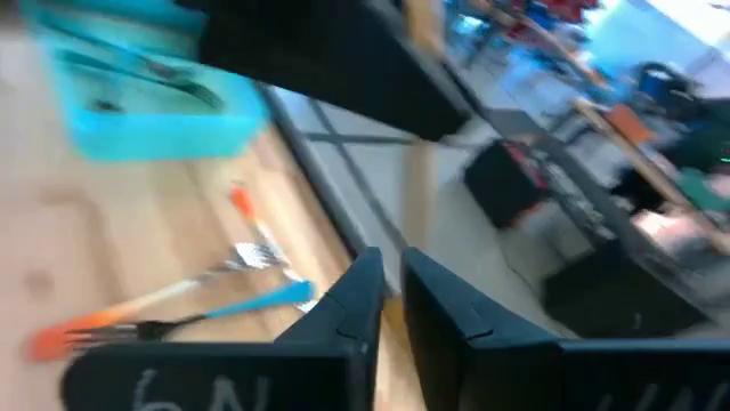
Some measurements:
[request] fingertips to the long handle located at (298, 291) under 9 inches?
[reply] Nope.
